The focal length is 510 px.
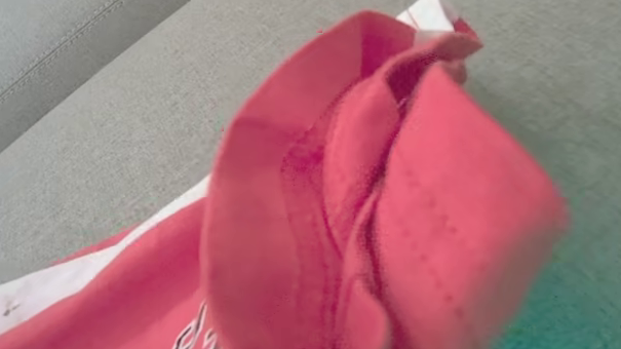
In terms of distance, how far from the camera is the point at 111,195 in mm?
233

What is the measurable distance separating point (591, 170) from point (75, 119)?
10.77 inches

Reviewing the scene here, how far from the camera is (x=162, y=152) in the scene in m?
0.234

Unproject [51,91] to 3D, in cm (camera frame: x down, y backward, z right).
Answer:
(-8.2, -51.3, -25.2)

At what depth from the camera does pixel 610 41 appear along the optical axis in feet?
0.518

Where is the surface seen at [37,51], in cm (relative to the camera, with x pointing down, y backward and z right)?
(-12.0, -50.9, -26.5)

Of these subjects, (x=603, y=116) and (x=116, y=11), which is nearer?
(x=603, y=116)

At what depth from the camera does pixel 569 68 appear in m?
0.160

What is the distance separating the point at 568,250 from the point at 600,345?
24 millimetres

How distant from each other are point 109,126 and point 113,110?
0.015 meters

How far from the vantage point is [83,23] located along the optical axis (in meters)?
0.506

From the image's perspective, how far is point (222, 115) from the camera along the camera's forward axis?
9.06 inches

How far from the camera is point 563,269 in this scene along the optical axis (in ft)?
0.421

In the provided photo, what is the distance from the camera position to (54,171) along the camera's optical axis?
273mm

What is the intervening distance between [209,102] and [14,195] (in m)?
0.123

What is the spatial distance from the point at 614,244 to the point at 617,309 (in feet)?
0.056

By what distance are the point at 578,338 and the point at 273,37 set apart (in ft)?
0.616

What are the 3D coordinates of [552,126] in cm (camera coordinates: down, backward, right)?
(-1.5, -15.1, 7.5)

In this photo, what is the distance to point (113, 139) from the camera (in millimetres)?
264
